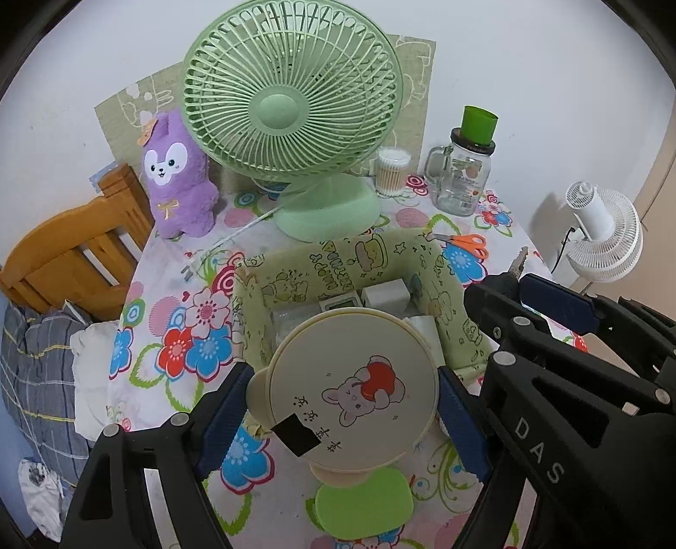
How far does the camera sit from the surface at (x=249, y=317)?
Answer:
0.221 m.
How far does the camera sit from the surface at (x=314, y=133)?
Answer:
0.213 m.
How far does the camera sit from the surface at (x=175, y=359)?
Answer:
0.275 m.
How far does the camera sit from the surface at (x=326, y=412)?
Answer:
0.096 m.
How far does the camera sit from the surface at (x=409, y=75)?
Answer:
0.343 m.
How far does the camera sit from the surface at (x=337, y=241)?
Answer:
0.247 m.
